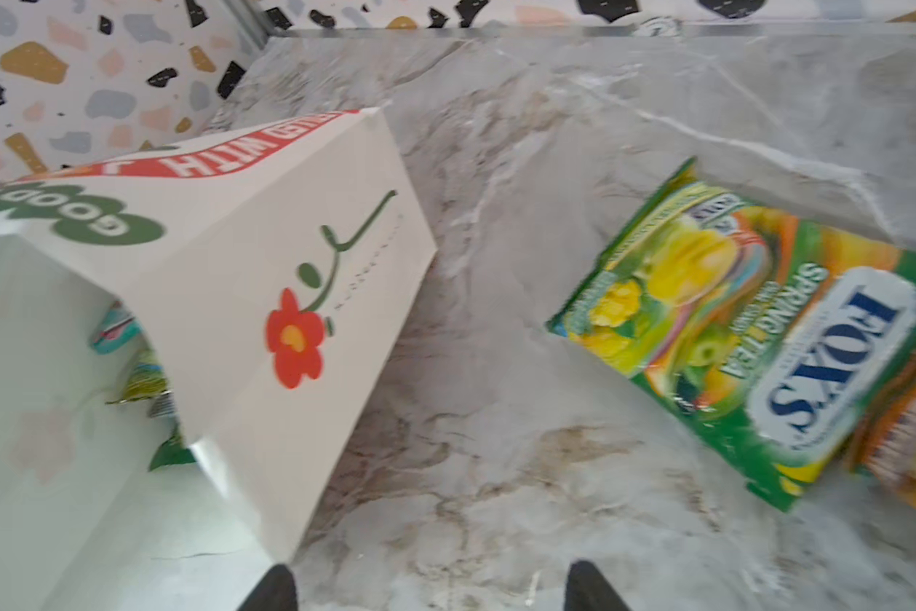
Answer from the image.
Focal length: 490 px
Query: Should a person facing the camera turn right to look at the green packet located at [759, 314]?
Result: no
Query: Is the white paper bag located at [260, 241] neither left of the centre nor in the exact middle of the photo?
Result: no
